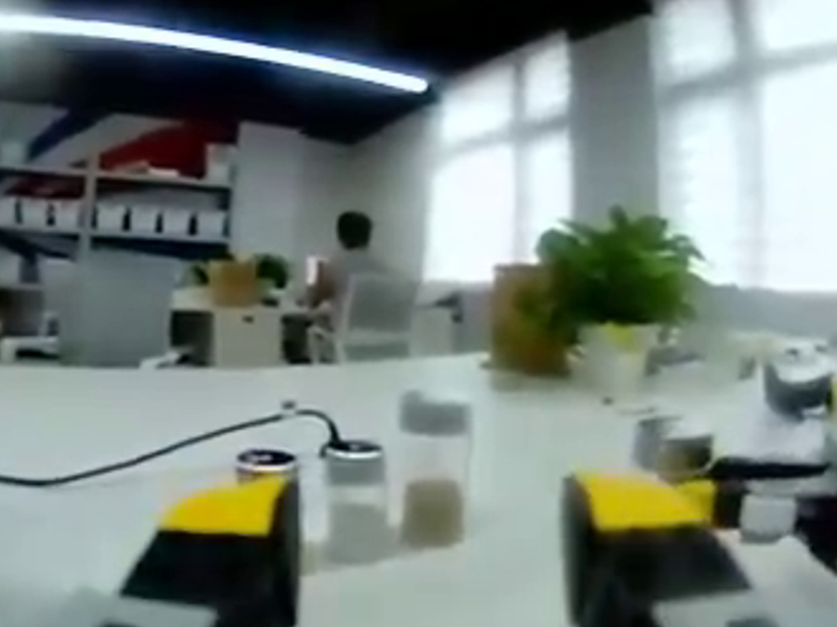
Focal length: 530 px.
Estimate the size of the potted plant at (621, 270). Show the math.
Actual size ≈ 33.4 cm
Edges: (564, 342), (664, 217)
Size in the image = √((664 - 564)² + (342 - 217)²) = 160 px
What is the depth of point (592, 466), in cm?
56.3
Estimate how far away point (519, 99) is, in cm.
380.3
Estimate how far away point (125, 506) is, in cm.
37.2
